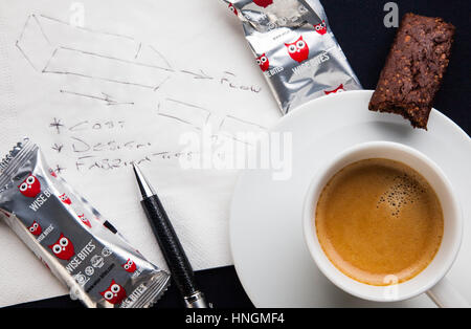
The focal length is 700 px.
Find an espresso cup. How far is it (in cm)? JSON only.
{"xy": [441, 257], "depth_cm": 29.6}
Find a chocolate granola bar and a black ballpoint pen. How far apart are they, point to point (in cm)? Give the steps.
Chocolate granola bar: pixel (413, 68), depth ≈ 32.0 cm
Black ballpoint pen: pixel (170, 244), depth ≈ 33.7 cm
Difference across the image ≈ 13.9 cm
Depth difference = 33.7 − 32.0 = 1.7 cm
Distance = √(difference across the image² + depth difference²) = √(13.9² + 1.7²) = 14.0 cm
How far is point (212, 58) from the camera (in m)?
0.349
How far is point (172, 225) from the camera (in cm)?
34.3
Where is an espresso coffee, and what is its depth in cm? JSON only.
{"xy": [379, 221], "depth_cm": 31.7}
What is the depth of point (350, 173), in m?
0.315
